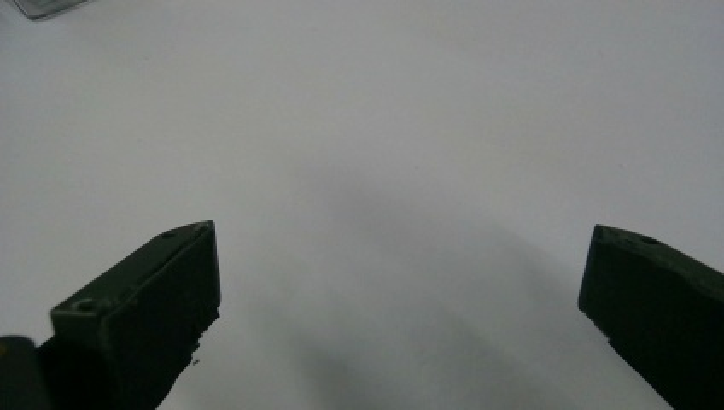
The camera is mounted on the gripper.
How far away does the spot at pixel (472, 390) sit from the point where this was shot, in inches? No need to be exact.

Somewhere near 4 in.

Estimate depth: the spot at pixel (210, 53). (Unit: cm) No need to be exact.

Close to 23 cm.

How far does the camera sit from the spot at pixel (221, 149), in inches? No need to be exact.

Estimated at 7 in.

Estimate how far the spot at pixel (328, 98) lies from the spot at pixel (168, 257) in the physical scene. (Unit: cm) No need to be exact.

15 cm or so.

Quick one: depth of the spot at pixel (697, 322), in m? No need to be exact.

Somewhere near 0.06 m.

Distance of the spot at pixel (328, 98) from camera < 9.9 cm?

No

